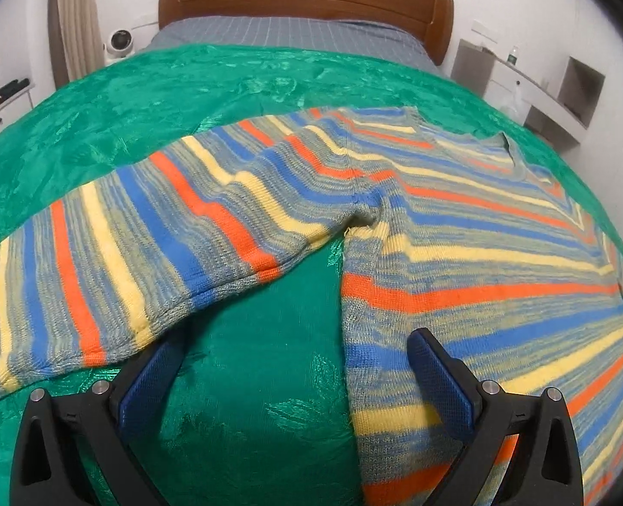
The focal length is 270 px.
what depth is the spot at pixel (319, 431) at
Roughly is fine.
72 millimetres or so.

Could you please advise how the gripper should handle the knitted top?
Pinch the fabric gently and lift it slowly so the knit doesn't snag or stretch.

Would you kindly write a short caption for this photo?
A knitted top lies spread out on a bed in front of two robot grippers.

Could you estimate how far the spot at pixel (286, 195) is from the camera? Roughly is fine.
Looks like 129 millimetres.

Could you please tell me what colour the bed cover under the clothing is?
The bed cover is green.

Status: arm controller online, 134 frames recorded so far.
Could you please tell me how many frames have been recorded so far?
134 frames

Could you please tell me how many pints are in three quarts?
Six pints

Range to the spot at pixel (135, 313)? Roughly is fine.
Approximately 78 millimetres.

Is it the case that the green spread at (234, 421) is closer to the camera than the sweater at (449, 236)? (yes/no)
Yes

